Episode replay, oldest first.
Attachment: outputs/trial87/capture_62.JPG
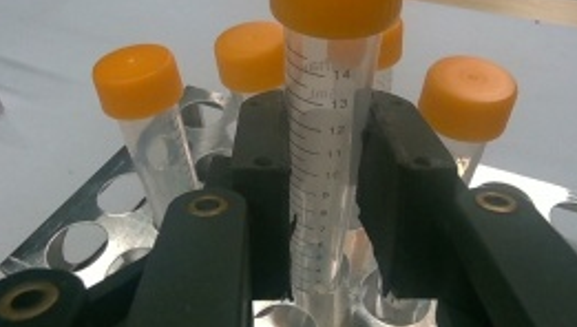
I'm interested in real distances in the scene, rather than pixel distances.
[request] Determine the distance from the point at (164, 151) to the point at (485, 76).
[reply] Straight line: 3.3 in.
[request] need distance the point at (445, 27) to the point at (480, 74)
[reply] I'd say 11.8 in.
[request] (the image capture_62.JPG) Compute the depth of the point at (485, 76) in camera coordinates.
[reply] It's 4.4 in away.
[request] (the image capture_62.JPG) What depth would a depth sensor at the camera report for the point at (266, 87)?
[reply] Roughly 5.0 in.
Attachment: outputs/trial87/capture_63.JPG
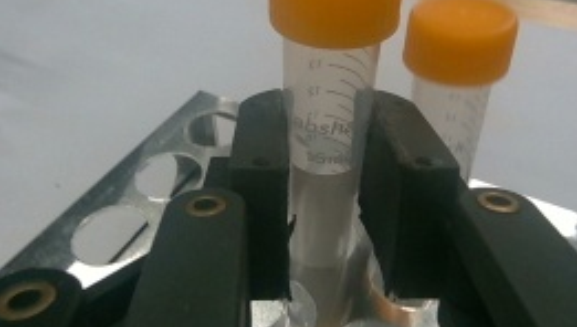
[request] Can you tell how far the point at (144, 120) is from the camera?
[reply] Roughly 10.7 in from the viewpoint.
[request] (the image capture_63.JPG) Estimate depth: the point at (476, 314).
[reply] That's 2.8 in.
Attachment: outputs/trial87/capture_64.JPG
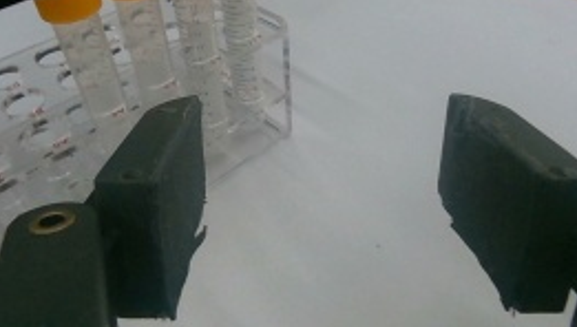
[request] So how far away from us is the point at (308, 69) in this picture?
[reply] Around 12.6 in.
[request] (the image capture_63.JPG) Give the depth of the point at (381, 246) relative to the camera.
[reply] Approximately 3.3 in.
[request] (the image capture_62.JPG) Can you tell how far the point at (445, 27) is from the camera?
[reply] 15.2 in, roughly.
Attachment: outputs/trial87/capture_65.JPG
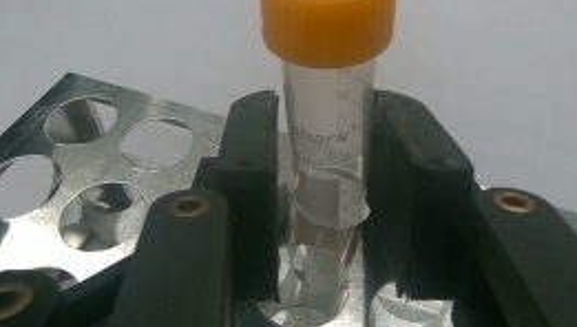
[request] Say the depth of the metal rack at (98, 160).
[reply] Maybe 4.4 in.
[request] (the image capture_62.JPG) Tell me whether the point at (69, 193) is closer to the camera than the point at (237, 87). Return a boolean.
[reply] false
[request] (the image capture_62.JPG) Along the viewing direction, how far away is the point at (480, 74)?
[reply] It's 4.4 in away.
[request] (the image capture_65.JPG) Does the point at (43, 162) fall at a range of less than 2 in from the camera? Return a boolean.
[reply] false
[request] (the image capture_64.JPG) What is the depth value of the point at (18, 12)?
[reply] About 15.2 in from the camera.
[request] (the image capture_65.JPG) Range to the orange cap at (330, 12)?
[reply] I'd estimate 2.4 in.
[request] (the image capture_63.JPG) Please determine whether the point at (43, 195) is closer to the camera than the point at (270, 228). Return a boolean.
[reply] false
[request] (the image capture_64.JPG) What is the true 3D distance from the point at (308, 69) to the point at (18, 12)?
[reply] Just about 9.9 in.
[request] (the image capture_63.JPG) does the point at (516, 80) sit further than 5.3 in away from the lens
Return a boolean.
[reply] true
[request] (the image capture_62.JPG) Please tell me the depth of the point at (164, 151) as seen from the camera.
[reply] Close to 5.2 in.
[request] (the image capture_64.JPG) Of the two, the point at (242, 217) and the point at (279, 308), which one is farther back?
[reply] It would be the point at (242, 217).
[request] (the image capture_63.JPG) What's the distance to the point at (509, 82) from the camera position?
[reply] Around 11.9 in.
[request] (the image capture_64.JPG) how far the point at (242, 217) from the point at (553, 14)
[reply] My estimate is 11.3 in.
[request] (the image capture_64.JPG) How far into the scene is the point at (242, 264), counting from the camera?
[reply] Roughly 8.6 in from the viewpoint.
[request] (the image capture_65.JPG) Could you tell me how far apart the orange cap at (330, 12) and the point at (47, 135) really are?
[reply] They're about 3.7 in apart.
